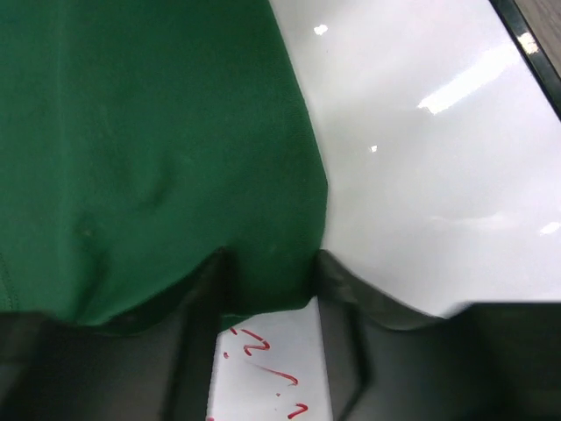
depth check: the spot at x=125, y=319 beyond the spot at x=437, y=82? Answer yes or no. No
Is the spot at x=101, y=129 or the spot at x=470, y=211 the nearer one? The spot at x=470, y=211
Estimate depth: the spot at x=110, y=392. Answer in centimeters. 5.1 cm
